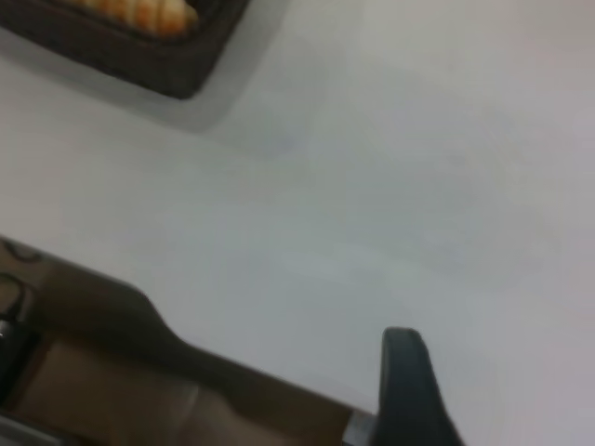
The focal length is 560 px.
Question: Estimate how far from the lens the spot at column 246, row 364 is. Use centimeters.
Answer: 39.3 cm or so.

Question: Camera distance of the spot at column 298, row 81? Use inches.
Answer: That's 18.5 in.

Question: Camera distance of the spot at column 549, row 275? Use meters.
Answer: About 0.427 m.

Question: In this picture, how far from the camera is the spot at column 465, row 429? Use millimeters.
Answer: Maybe 388 mm.

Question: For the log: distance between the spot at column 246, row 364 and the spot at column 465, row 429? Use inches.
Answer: About 6.1 in apart.

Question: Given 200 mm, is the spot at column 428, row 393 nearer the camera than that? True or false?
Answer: True.

